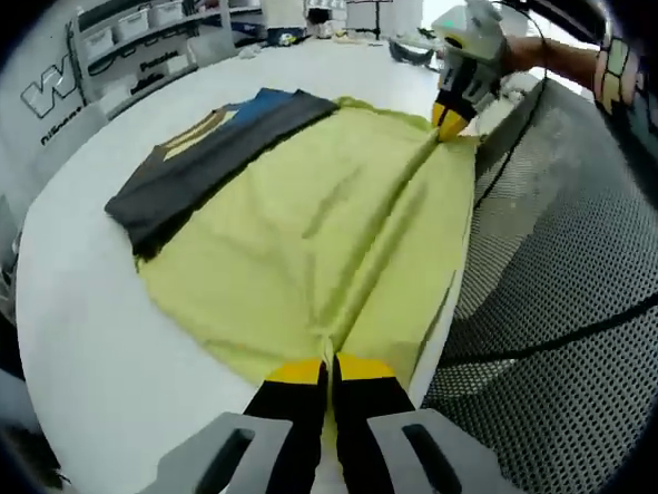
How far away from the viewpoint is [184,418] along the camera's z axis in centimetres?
9.9

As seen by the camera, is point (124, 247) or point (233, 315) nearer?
point (233, 315)

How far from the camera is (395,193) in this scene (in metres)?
0.192

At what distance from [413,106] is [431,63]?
0.582 meters

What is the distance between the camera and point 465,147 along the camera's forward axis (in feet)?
0.810

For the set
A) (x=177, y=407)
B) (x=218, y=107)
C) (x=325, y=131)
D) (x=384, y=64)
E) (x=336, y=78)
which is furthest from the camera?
(x=384, y=64)

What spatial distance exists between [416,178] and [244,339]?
0.195 m

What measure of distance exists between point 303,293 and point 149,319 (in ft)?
0.406

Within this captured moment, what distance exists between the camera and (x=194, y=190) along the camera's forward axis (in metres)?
0.206

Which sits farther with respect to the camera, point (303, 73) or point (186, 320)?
point (303, 73)

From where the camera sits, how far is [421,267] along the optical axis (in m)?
0.156

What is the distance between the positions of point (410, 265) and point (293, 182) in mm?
123

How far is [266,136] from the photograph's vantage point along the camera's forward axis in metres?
0.255

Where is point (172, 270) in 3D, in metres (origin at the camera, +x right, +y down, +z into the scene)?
(-0.125, 0.018, 0.158)

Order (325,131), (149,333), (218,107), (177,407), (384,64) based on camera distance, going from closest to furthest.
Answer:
(177,407) → (149,333) → (325,131) → (218,107) → (384,64)

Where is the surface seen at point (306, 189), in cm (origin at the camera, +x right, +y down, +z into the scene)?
(-1.9, -5.0, 19.8)

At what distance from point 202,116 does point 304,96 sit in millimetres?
193

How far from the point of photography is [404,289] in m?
0.146

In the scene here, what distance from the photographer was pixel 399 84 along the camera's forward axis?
413 mm

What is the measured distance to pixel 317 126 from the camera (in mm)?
272

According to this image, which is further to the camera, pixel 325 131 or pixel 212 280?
pixel 325 131

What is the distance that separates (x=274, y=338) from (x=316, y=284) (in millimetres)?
42

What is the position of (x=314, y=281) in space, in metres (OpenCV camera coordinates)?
(-0.009, 0.022, 0.147)
